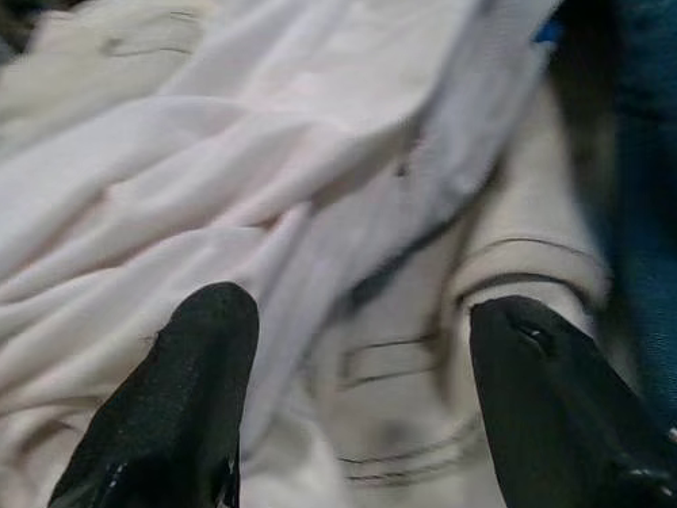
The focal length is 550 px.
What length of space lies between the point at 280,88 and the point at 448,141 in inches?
2.29

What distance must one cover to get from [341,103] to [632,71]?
0.07 meters

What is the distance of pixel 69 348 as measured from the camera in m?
0.14

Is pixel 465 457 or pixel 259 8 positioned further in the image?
pixel 259 8

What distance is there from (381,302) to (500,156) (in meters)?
0.06

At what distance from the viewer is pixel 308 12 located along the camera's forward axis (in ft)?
0.64

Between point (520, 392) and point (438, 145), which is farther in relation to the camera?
point (438, 145)

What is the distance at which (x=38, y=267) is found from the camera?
0.14 metres

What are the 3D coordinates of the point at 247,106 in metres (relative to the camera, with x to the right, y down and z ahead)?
(-0.030, -0.047, 0.178)

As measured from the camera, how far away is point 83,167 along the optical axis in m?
0.16

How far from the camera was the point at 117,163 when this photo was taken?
0.16 metres

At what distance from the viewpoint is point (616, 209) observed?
0.521 ft

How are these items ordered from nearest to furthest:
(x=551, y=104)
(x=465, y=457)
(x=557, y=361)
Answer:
(x=557, y=361), (x=465, y=457), (x=551, y=104)

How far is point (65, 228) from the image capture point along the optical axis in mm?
153

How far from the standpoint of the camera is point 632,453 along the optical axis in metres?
0.06

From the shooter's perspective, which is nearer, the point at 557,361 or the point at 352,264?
the point at 557,361

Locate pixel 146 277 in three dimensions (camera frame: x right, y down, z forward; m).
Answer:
(-0.050, 0.006, 0.140)

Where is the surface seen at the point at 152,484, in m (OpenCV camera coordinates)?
(-0.021, 0.026, 0.059)

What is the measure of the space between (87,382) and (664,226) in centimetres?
15.3

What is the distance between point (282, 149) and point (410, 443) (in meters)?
0.08

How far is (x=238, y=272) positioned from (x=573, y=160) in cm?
10.7

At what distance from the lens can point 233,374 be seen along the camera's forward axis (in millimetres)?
84

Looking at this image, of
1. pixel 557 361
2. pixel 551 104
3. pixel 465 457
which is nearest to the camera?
pixel 557 361
